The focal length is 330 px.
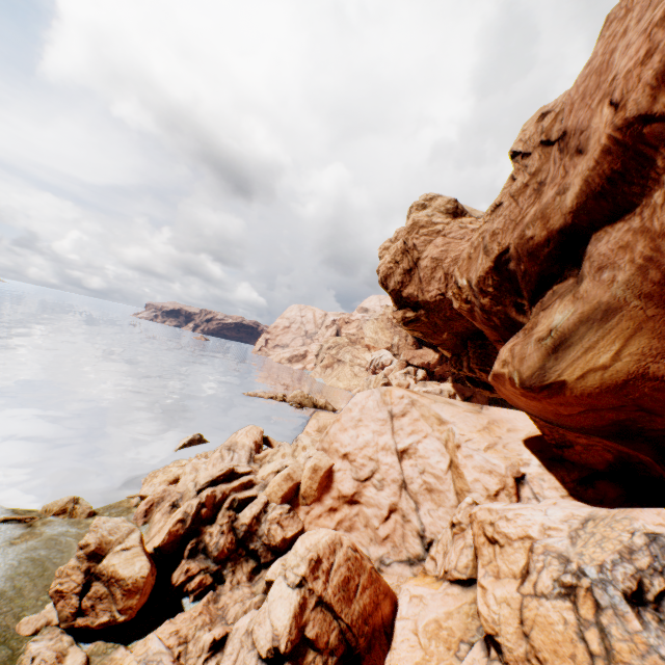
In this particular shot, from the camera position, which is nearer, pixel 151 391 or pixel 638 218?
pixel 638 218

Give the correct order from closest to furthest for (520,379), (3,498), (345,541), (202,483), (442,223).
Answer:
(520,379)
(345,541)
(202,483)
(3,498)
(442,223)

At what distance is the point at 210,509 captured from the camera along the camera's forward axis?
1519 cm

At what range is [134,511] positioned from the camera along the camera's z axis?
18844mm

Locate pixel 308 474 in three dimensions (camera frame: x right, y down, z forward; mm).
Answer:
(-1164, 6758, 15844)

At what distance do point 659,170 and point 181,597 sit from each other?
65.6 feet

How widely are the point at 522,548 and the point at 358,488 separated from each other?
7.73m

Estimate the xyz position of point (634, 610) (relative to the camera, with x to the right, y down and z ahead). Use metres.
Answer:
(5.93, 5.46, 6.53)

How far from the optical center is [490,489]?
39.8 feet

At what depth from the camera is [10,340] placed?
59.8 metres

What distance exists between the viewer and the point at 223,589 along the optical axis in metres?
13.6

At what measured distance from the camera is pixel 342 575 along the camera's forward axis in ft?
33.4

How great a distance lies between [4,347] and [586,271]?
7424 centimetres

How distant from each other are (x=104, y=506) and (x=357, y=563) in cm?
1729

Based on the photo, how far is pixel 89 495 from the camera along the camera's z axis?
20.6m

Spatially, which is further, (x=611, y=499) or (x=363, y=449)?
(x=363, y=449)

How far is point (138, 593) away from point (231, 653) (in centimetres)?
441

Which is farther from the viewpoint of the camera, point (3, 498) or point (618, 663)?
point (3, 498)

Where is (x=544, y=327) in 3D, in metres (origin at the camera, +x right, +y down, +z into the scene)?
(5.94, -0.13, 9.30)

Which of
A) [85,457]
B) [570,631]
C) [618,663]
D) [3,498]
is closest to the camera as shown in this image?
[618,663]

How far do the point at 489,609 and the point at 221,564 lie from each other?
1081cm

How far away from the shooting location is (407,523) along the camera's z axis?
1408 centimetres

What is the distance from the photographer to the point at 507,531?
9445 mm
